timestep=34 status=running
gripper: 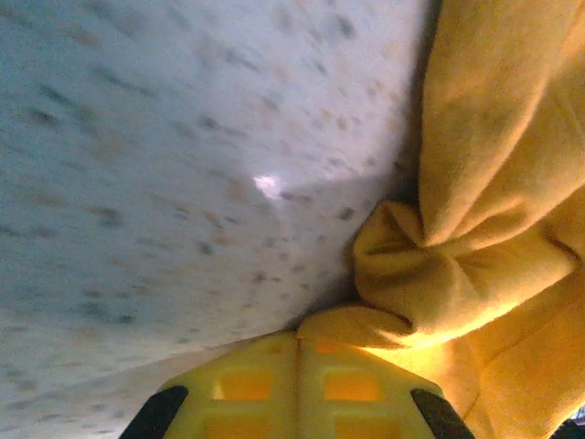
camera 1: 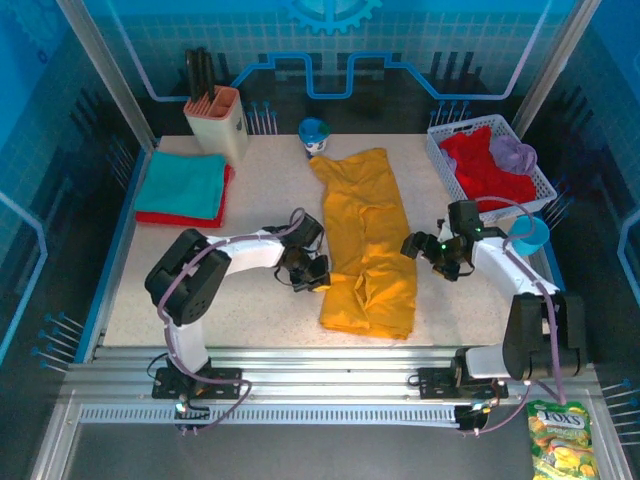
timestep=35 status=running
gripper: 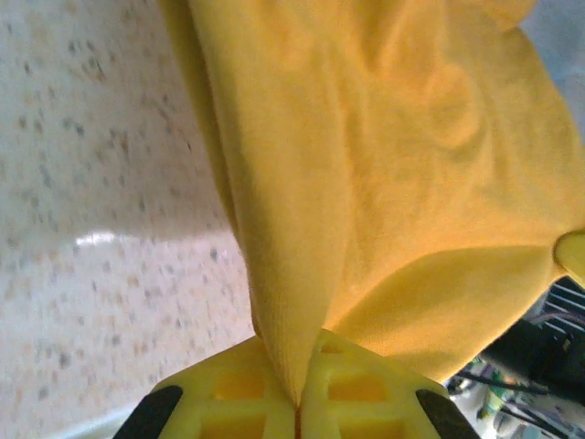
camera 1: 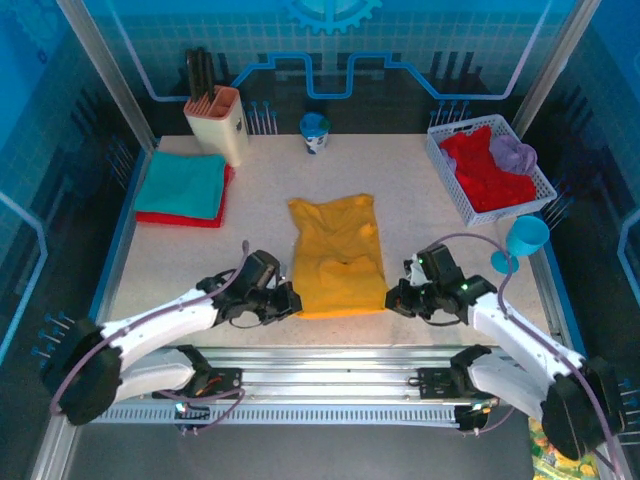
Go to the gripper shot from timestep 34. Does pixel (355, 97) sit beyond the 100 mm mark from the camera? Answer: No.
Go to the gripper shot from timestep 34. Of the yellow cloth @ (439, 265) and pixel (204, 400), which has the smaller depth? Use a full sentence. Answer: Depth-wise, of the yellow cloth @ (439, 265) and pixel (204, 400), the nearer is pixel (204, 400).
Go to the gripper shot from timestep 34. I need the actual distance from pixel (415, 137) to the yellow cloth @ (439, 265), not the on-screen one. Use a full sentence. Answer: A straight line from pixel (415, 137) to the yellow cloth @ (439, 265) would be 30 mm long.
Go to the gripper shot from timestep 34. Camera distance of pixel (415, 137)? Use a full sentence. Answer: The photo places pixel (415, 137) at a depth of 74 mm.
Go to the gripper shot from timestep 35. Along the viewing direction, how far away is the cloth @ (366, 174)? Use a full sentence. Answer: The z-distance from the camera to the cloth @ (366, 174) is 153 mm.
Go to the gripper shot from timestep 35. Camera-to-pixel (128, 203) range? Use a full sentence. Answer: In camera coordinates, pixel (128, 203) has a depth of 118 mm.
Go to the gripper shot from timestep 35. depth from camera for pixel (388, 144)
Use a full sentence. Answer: The depth of pixel (388, 144) is 158 mm.
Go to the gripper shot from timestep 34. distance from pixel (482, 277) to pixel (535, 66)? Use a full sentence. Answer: The distance of pixel (482, 277) from pixel (535, 66) is about 49 mm.
